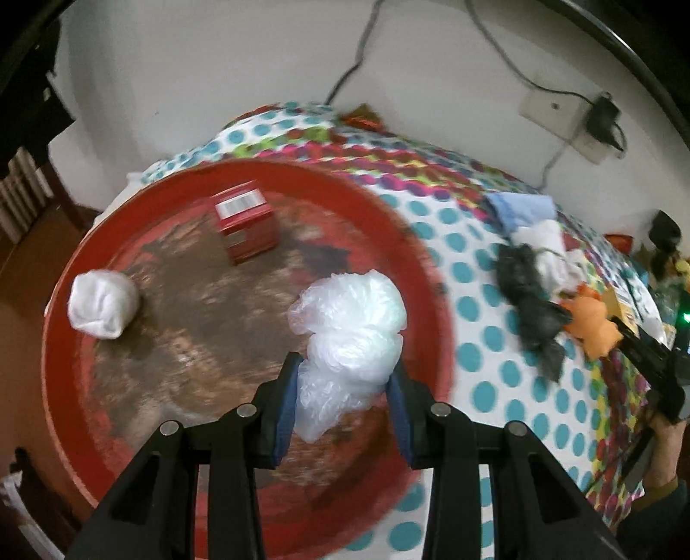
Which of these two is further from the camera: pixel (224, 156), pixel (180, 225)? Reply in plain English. I think pixel (224, 156).
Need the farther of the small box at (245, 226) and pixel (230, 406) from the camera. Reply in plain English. The small box at (245, 226), by depth.
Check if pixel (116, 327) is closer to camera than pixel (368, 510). No.
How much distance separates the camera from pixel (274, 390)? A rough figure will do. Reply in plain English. 9 centimeters.
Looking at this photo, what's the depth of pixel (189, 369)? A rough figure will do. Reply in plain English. That's 16 centimeters.
